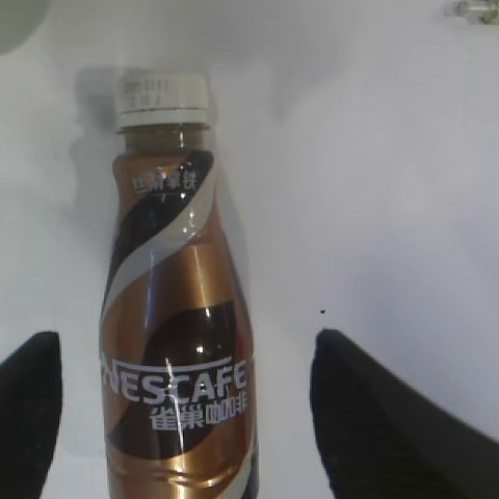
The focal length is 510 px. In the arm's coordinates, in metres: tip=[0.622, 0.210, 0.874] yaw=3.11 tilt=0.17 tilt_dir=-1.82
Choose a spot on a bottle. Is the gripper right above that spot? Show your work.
Bottle: at (176, 345)
Spot straight below the gripper: (181, 298)
Gap right in the picture ≈ -0.002 m
Gap up in the picture ≈ -0.015 m
Picture right, in the arm's axes = (cos(yaw), sin(yaw)) = (cos(3.11), sin(3.11)) = (-1.000, 0.032)
Picture up, in the arm's axes = (-sin(yaw), cos(yaw)) = (-0.032, -1.000)
Move = gap right × picture right + gap up × picture up = -0.002 × (-1.000, 0.032) + (-0.015) × (-0.032, -1.000) = (0.002, 0.015) m
Goal = tip + move = (0.622, 0.210) + (0.002, 0.015) = (0.624, 0.225) m
Length of the move = √(0.002² + 0.015²) = 0.015 m
Lined up (within 0.02 m)? 0.015 < 0.02, so yes
